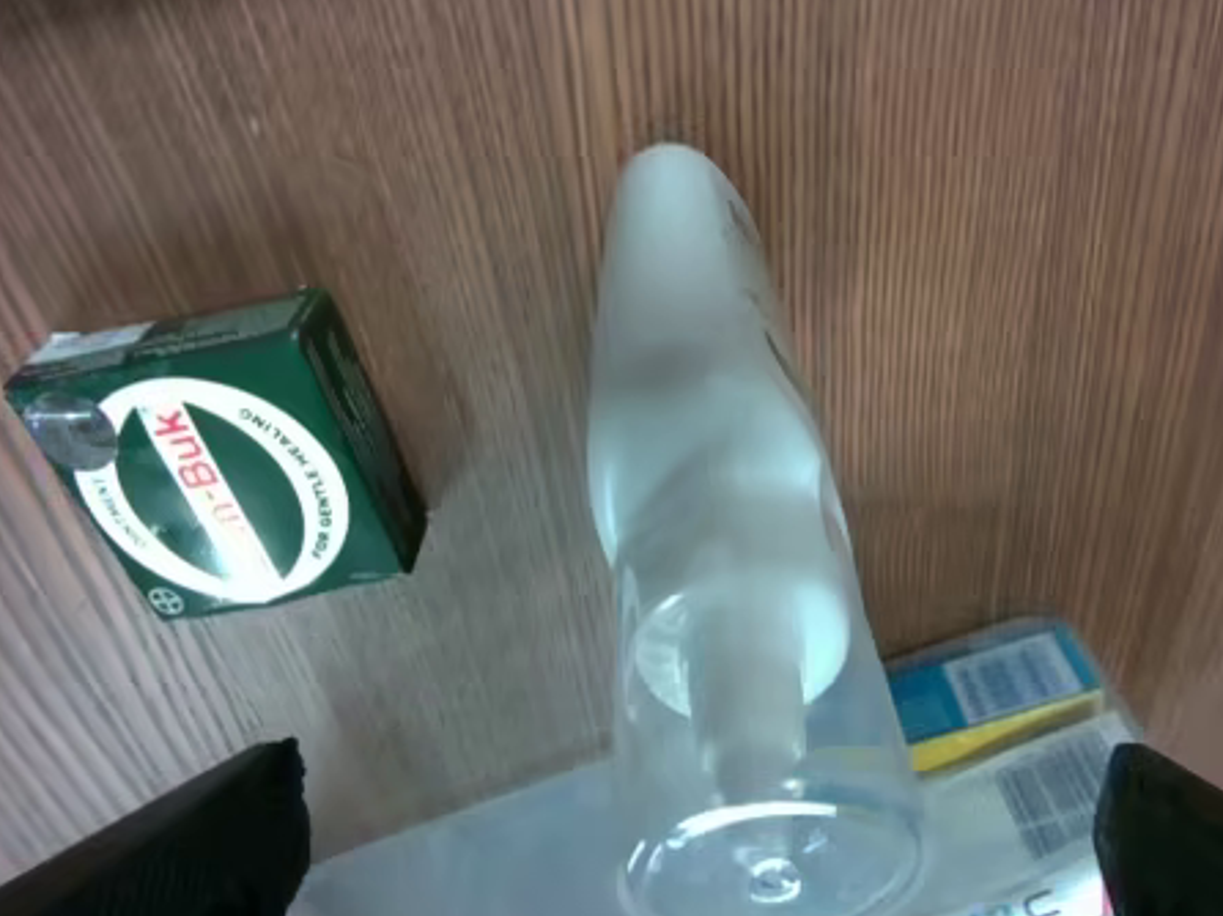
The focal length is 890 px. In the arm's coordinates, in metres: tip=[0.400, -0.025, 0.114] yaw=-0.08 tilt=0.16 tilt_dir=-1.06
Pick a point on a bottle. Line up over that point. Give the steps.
Bottle: at (763, 772)
Going straight down, the gripper lands at: (697, 791)
Offset right in the image ≈ 0.006 m
Offset up in the image ≈ 0.012 m
Image right, in the arm's axes = (cos(yaw), sin(yaw)) = (cos(-0.08), sin(-0.08)) = (0.997, -0.080)
Image up, in the arm's axes = (-sin(yaw), cos(yaw)) = (0.080, 0.997)
Move = offset right × image right + offset up × image up = 0.006 × (0.997, -0.080) + 0.012 × (0.080, 0.997) = (0.007, 0.011) m
New position = tip + move = (0.400, -0.025) + (0.007, 0.011) = (0.407, -0.014) m
Distance to move = √(0.007² + 0.011²) = 0.013 m
Lined up before moving (within 0.02 m)? 0.013 < 0.02, so yes
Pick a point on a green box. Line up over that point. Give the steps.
Green box: at (201, 418)
Going straight down, the gripper lands at: (697, 791)
Offset right in the image ≈ -0.092 m
Offset up in the image ≈ -0.009 m (as if seen from straight overhead; perspective puts the point's pixel above the landing spot)
Image right, in the arm's axes = (cos(yaw), sin(yaw)) = (cos(-0.08), sin(-0.08)) = (0.997, -0.080)
Image up, in the arm's axes = (-sin(yaw), cos(yaw)) = (0.080, 0.997)
Move = offset right × image right + offset up × image up = -0.092 × (0.997, -0.080) + (-0.009) × (0.080, 0.997) = (-0.092, -0.002) m
New position = tip + move = (0.400, -0.025) + (-0.092, -0.002) = (0.308, -0.027) m
Distance to move = √((-0.092)² + (-0.002)²) = 0.092 m
Lined up before moving (within 0.02 m)? 0.092 ≥ 0.02, so no
